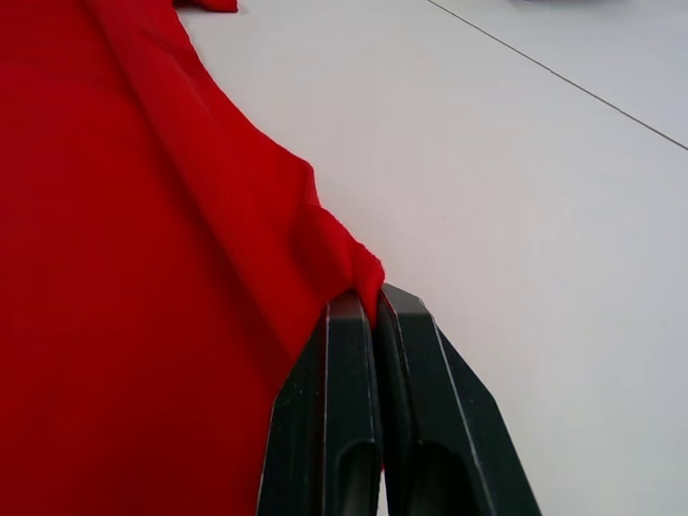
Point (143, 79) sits 19 cm from the camera.
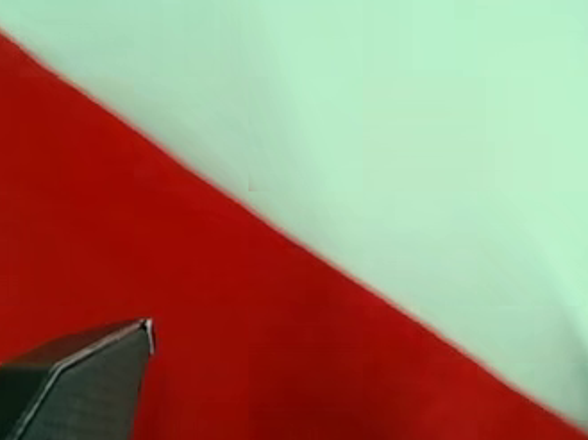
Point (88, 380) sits 8 cm from the camera.
